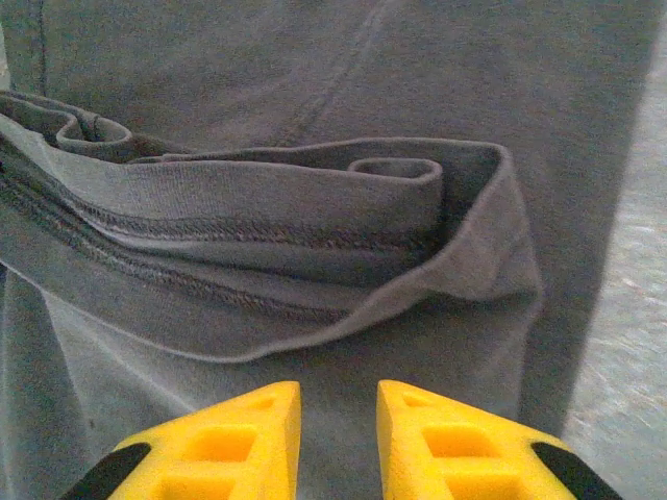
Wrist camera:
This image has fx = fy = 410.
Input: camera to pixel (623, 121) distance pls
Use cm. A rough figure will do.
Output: 13 centimetres.
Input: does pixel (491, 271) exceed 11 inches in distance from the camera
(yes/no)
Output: No.
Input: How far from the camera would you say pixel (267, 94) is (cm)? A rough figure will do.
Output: 16 centimetres.
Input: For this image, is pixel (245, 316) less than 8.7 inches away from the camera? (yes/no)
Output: Yes.
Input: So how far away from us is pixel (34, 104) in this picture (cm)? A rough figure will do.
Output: 15 centimetres.
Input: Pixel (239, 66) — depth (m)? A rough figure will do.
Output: 0.16 metres.
